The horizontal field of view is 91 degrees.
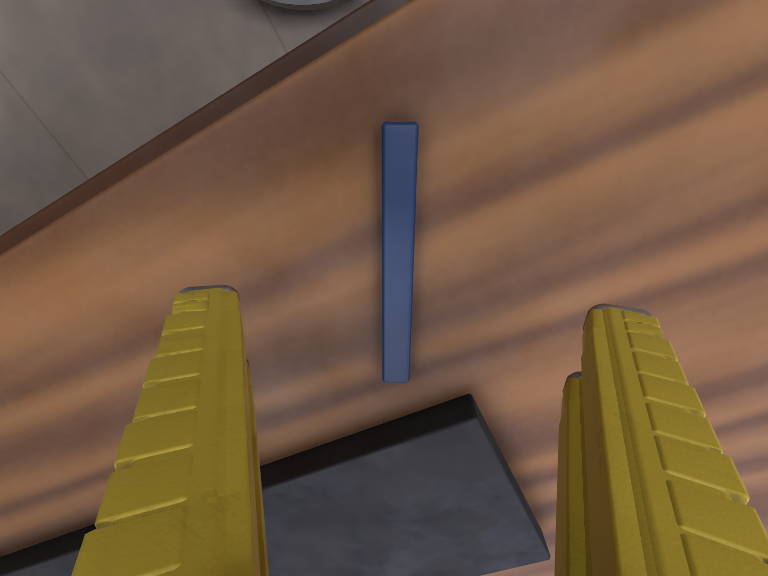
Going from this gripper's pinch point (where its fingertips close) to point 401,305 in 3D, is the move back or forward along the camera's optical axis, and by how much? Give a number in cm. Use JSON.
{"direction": "forward", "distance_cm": 5.2}

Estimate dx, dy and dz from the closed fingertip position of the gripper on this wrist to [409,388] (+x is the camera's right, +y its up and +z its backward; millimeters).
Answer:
(6, -41, -89)

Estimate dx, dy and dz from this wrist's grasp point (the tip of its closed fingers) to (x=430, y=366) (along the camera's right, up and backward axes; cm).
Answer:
(1.8, -2.6, -8.1)

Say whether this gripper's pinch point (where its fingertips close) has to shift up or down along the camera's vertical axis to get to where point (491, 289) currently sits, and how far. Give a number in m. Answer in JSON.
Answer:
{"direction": "up", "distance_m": 0.020}

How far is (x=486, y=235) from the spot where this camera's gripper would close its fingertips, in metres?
0.078

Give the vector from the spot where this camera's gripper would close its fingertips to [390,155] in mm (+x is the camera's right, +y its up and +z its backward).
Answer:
(-7, 79, -20)

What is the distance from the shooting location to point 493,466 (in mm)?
230

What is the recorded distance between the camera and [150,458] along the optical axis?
69 mm

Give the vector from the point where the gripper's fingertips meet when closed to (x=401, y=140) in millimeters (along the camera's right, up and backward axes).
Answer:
(-2, 85, -17)

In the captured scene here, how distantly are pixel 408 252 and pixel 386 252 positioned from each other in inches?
0.42

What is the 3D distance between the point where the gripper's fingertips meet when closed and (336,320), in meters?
0.079

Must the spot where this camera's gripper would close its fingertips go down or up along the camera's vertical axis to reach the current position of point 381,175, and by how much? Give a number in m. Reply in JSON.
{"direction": "up", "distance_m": 0.072}

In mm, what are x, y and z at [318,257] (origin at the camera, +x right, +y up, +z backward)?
(-34, 16, -198)

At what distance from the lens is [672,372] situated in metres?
0.097

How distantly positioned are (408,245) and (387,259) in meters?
0.013

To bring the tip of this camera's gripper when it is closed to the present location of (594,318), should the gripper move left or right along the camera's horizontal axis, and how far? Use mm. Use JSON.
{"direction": "right", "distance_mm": 60}

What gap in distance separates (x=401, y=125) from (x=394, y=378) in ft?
0.442

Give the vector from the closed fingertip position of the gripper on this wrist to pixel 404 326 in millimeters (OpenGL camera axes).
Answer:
(2, 0, -58)

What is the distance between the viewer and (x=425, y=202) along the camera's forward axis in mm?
183

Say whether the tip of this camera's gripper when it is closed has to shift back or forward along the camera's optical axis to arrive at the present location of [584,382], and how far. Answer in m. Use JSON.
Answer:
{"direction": "back", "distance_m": 0.035}
